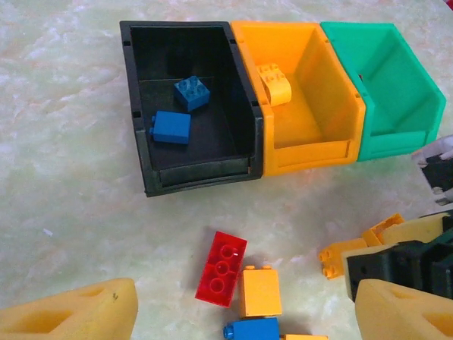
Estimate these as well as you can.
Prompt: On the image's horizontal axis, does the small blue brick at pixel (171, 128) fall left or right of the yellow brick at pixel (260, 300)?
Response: Left

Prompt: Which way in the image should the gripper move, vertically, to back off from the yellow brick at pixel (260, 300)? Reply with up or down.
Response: Up

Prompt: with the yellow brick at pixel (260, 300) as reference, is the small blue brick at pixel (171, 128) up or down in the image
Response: Up

